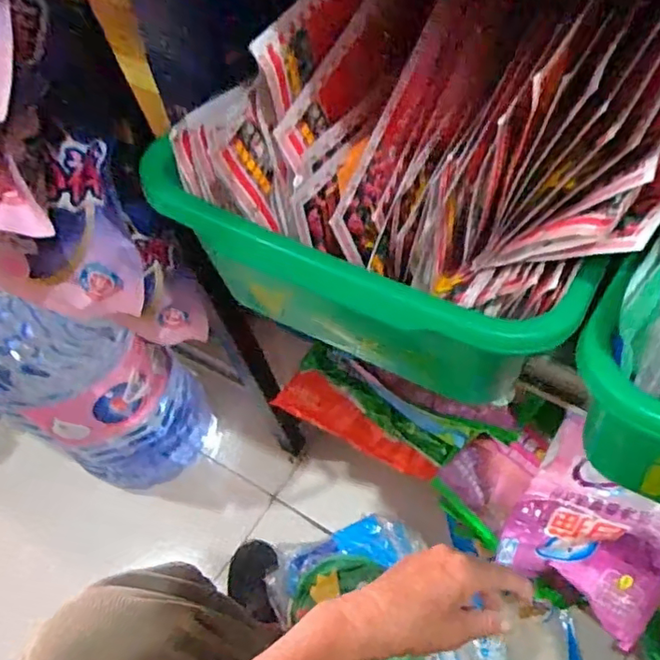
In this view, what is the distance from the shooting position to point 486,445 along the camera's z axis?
617 mm

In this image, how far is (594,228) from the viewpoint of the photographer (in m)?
0.302

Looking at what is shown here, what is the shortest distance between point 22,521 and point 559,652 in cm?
107.5

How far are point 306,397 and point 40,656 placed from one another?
41.4 centimetres

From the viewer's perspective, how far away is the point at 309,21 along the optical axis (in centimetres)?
39.3

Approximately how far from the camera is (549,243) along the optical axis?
0.332 metres

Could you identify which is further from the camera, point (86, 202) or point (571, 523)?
point (571, 523)

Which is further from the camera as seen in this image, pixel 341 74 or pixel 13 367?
pixel 13 367

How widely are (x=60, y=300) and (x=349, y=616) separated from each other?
328 millimetres

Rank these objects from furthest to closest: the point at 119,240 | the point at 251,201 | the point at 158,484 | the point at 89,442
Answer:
the point at 158,484 > the point at 89,442 > the point at 119,240 > the point at 251,201

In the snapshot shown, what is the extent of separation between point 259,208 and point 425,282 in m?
0.127

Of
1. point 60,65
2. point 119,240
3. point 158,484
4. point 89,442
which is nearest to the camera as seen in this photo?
point 60,65

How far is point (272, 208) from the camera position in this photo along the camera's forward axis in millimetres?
436

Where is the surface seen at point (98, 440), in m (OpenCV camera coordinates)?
(-0.308, 0.158, 0.821)

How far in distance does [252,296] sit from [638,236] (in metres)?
0.274

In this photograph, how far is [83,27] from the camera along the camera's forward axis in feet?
1.324

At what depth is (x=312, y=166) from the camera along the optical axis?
399 mm

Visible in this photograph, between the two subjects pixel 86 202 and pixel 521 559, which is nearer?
pixel 86 202

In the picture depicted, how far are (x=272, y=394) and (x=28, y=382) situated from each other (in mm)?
344

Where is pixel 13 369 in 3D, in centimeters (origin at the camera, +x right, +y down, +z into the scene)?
(-40.7, 6.3, 82.9)

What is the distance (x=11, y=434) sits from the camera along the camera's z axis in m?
1.060

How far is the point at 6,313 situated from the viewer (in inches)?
30.59

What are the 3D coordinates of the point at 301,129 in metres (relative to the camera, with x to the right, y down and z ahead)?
(-0.014, -0.121, 0.401)
